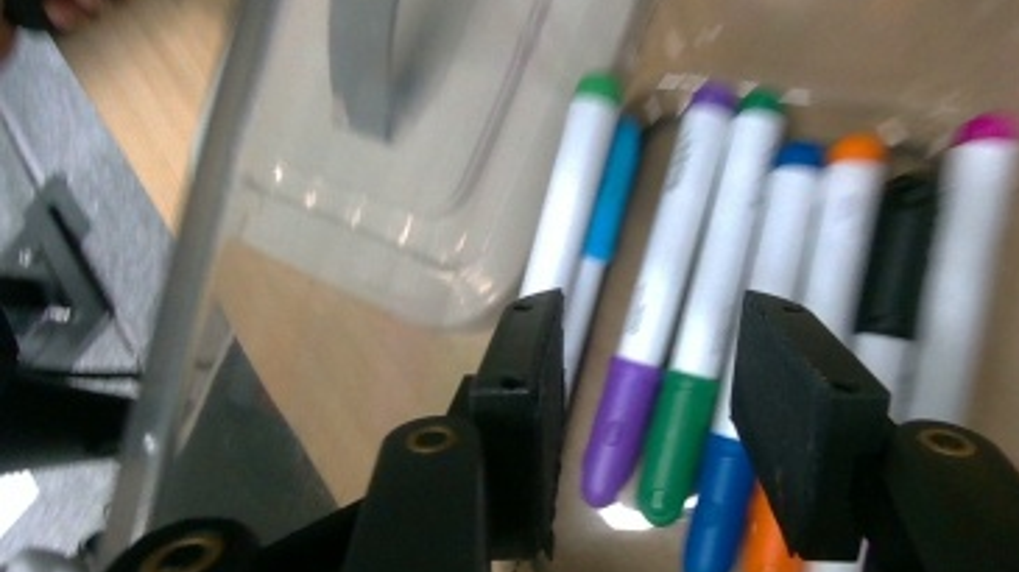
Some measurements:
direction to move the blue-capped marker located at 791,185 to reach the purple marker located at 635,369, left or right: left
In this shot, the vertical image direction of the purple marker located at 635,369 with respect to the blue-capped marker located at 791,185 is down.
